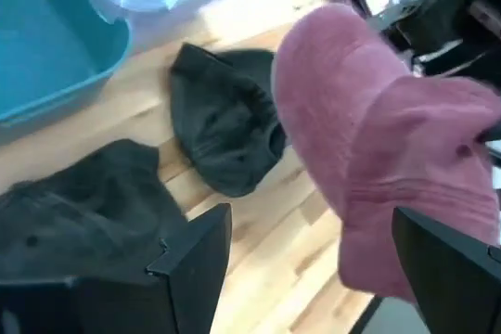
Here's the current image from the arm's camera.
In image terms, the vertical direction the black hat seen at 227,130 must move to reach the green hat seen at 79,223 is down.
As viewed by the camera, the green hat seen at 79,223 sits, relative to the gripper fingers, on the left.
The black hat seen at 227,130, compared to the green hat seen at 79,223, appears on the right side in the image.
